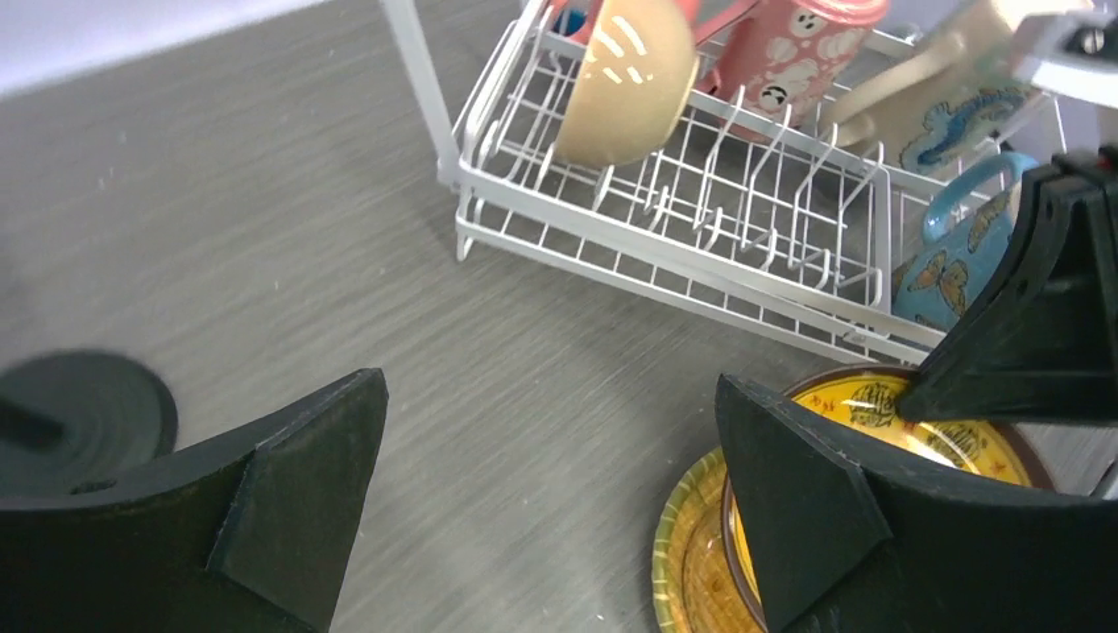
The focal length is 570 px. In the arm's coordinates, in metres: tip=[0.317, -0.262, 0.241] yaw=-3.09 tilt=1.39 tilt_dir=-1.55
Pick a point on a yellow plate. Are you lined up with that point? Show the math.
Yellow plate: pixel (848, 394)
Going straight down, the gripper lands at: (493, 528)
Offset right in the image ≈ 0.165 m
Offset up in the image ≈ 0.046 m
Image right, in the arm's axes = (cos(yaw), sin(yaw)) = (cos(-3.09), sin(-3.09)) = (-0.999, -0.052)
Image up, in the arm's axes = (-sin(yaw), cos(yaw)) = (0.052, -0.999)
Move = offset right × image right + offset up × image up = 0.165 × (-0.999, -0.052) + 0.046 × (0.052, -0.999) = (-0.162, -0.055) m
New position = tip + move = (0.317, -0.262) + (-0.162, -0.055) = (0.155, -0.317) m
Length of the move = √((-0.162)² + (-0.055)²) = 0.171 m
Lined up (within 0.02 m)? 0.171 ≥ 0.02, so no
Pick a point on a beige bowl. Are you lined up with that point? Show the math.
Beige bowl: pixel (634, 82)
Going straight down, the gripper lands at: (493, 528)
Offset right in the image ≈ 0.054 m
Offset up in the image ≈ 0.198 m
Image right, in the arm's axes = (cos(yaw), sin(yaw)) = (cos(-3.09), sin(-3.09)) = (-0.999, -0.052)
Image up, in the arm's axes = (-sin(yaw), cos(yaw)) = (0.052, -0.999)
Move = offset right × image right + offset up × image up = 0.054 × (-0.999, -0.052) + 0.198 × (0.052, -0.999) = (-0.044, -0.201) m
New position = tip + move = (0.317, -0.262) + (-0.044, -0.201) = (0.273, -0.463) m
Length of the move = √((-0.044)² + (-0.201)²) = 0.206 m
Lined up (within 0.02 m)? 0.206 ≥ 0.02, so no
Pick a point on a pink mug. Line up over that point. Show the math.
Pink mug: pixel (798, 38)
Going straight down, the gripper lands at: (493, 528)
Offset right in the image ≈ 0.177 m
Offset up in the image ≈ 0.285 m
Image right, in the arm's axes = (cos(yaw), sin(yaw)) = (cos(-3.09), sin(-3.09)) = (-0.999, -0.052)
Image up, in the arm's axes = (-sin(yaw), cos(yaw)) = (0.052, -0.999)
Move = offset right × image right + offset up × image up = 0.177 × (-0.999, -0.052) + 0.285 × (0.052, -0.999) = (-0.162, -0.294) m
New position = tip + move = (0.317, -0.262) + (-0.162, -0.294) = (0.155, -0.556) m
Length of the move = √((-0.162)² + (-0.294)²) = 0.336 m
Lined up already (within 0.02 m)? 0.336 ≥ 0.02, so no
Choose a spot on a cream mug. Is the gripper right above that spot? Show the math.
Cream mug: pixel (926, 111)
Going straight down, the gripper lands at: (493, 528)
Offset right in the image ≈ 0.280 m
Offset up in the image ≈ 0.260 m
Image right, in the arm's axes = (cos(yaw), sin(yaw)) = (cos(-3.09), sin(-3.09)) = (-0.999, -0.052)
Image up, in the arm's axes = (-sin(yaw), cos(yaw)) = (0.052, -0.999)
Move = offset right × image right + offset up × image up = 0.280 × (-0.999, -0.052) + 0.260 × (0.052, -0.999) = (-0.266, -0.274) m
New position = tip + move = (0.317, -0.262) + (-0.266, -0.274) = (0.051, -0.536) m
Length of the move = √((-0.266)² + (-0.274)²) = 0.382 m
Lined up (within 0.02 m)? 0.382 ≥ 0.02, so no
